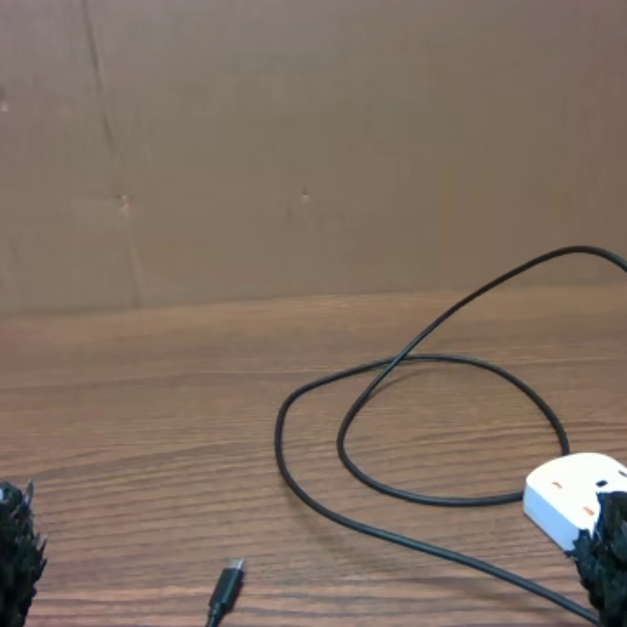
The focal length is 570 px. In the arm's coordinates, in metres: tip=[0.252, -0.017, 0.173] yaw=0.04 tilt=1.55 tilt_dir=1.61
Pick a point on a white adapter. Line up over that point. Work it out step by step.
White adapter: pixel (565, 485)
Spot straight below the gripper: below the picture
Offset right in the picture ≈ 0.131 m
Offset up in the picture ≈ 0.179 m
Picture right, in the arm's axes = (cos(yaw), sin(yaw)) = (cos(0.04), sin(0.04)) = (0.999, 0.040)
Picture up, in the arm's axes = (-sin(yaw), cos(yaw)) = (-0.040, 0.999)
Move = offset right · picture right + offset up · picture up = 0.131 · (0.999, 0.040) + 0.179 · (-0.040, 0.999) = (0.124, 0.184) m
New position = tip + move = (0.252, -0.017) + (0.124, 0.184) = (0.376, 0.167) m
Length of the move = √(0.124² + 0.184²) = 0.222 m
Lined up to begin with (within 0.02 m)? 0.222 ≥ 0.02, so no
